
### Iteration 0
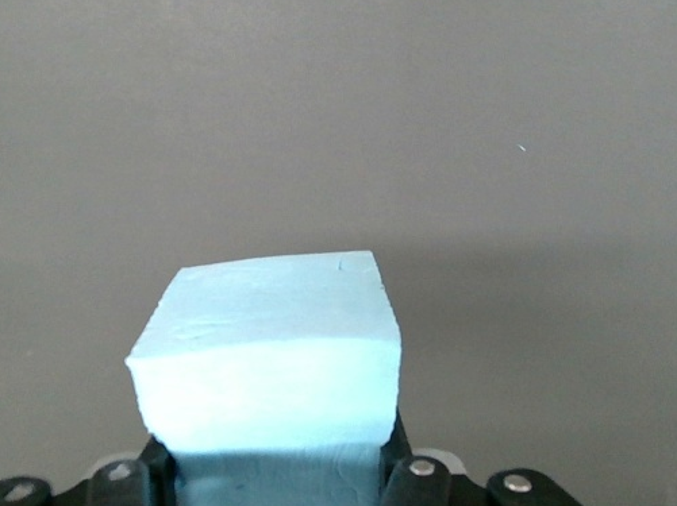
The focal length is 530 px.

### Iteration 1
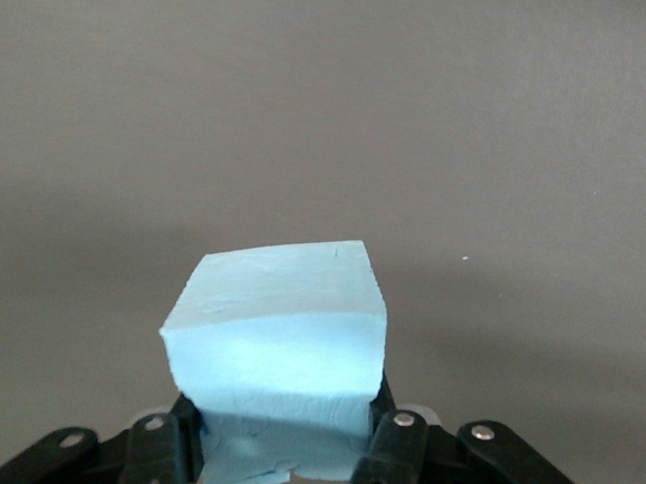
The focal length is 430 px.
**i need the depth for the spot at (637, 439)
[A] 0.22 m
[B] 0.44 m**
[B] 0.44 m

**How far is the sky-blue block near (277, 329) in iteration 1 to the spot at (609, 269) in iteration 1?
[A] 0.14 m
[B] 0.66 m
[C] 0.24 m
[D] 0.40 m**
[D] 0.40 m

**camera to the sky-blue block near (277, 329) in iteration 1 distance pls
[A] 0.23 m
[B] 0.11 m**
[B] 0.11 m

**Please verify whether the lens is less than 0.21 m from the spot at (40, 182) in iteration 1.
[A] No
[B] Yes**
[A] No

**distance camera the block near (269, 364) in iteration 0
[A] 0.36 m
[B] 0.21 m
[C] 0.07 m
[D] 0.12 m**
[D] 0.12 m

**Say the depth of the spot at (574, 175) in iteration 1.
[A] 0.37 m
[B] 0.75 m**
[A] 0.37 m

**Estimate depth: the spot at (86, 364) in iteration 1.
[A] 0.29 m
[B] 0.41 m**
[B] 0.41 m

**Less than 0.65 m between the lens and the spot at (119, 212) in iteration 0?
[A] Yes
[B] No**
[A] Yes

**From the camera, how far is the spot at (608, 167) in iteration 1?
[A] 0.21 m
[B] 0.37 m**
[B] 0.37 m

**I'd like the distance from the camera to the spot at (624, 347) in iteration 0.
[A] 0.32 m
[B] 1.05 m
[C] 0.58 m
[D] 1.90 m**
[C] 0.58 m

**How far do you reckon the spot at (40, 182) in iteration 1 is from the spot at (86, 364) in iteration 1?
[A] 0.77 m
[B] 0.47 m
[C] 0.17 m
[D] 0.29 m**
[C] 0.17 m

